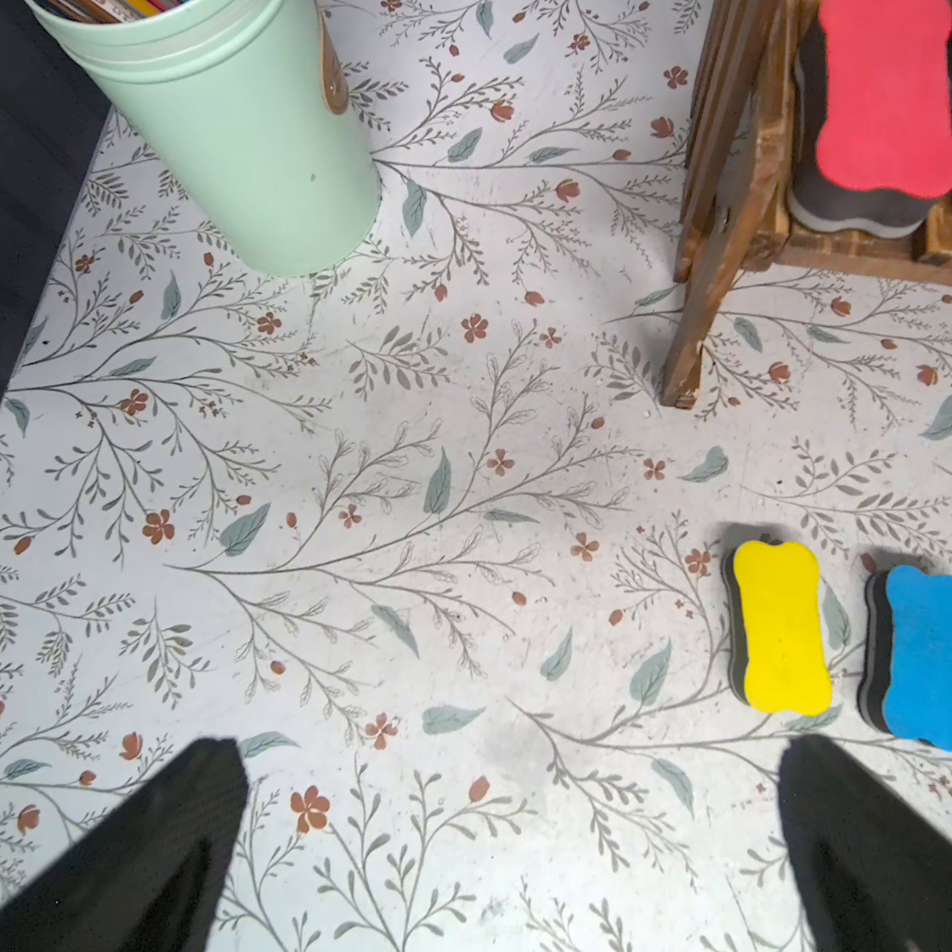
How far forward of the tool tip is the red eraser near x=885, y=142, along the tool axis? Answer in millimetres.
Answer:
about 111 mm
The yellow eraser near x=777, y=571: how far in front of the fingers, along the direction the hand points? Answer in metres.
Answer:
about 0.151 m
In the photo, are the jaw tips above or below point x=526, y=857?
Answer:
above
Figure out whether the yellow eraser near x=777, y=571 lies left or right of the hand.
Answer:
right
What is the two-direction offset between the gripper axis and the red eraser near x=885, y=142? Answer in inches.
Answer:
4.1 in to the right; 3.4 in up
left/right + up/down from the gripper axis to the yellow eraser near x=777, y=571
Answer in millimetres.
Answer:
129 mm to the right; 84 mm down
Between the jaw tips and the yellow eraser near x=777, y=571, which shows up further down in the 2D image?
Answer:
the jaw tips
